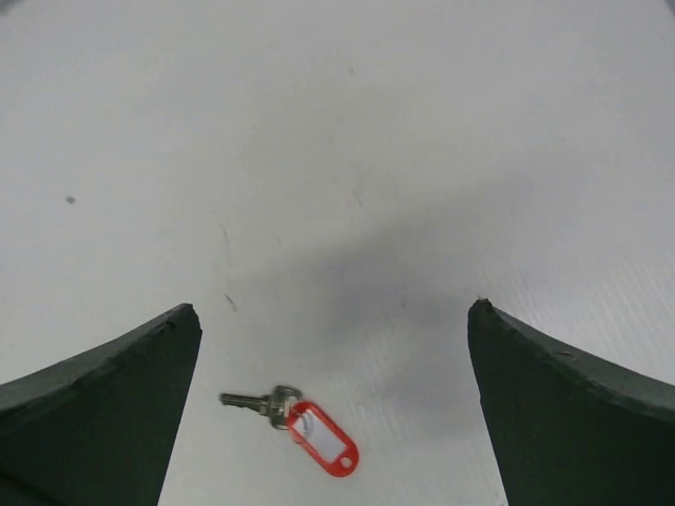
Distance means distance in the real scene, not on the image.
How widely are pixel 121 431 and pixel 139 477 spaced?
0.67 inches

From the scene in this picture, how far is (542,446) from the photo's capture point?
0.094 meters

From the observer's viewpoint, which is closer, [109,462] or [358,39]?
[109,462]

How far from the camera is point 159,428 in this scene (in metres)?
0.114

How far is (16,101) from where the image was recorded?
0.341 meters

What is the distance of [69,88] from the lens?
329 millimetres

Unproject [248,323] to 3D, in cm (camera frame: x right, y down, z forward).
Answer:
(-5.3, 4.2, 27.3)

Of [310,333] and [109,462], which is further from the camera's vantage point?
[310,333]

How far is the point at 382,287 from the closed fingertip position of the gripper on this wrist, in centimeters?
11.0

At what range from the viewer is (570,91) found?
0.794 feet

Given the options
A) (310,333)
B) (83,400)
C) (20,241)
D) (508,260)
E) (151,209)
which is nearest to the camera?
(83,400)

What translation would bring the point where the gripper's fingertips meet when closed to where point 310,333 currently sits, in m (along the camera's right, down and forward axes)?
(-0.014, 0.028, 0.114)

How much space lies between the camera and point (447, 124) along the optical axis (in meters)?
0.257

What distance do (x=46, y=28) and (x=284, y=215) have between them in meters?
0.247

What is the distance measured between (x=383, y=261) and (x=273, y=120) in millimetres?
113

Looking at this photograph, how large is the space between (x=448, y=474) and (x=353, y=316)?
3.81 inches

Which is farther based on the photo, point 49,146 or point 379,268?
point 49,146

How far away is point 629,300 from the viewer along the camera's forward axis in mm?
225

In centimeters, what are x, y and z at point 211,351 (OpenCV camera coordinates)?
(-7.7, 6.0, 27.7)

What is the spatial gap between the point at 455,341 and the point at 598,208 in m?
0.100

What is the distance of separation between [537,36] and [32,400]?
278mm

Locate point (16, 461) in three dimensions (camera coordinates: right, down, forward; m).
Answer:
(-0.046, 0.030, 0.064)

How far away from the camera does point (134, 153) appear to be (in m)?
0.308

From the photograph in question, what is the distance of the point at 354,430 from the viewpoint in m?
0.251

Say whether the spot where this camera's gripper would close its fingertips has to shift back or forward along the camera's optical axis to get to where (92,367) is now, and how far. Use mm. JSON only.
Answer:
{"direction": "back", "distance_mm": 61}

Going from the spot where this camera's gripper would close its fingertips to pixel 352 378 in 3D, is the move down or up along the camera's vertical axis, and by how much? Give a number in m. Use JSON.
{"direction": "down", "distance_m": 0.052}

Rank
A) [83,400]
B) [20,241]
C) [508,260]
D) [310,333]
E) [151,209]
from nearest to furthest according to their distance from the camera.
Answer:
[83,400] < [508,260] < [310,333] < [151,209] < [20,241]
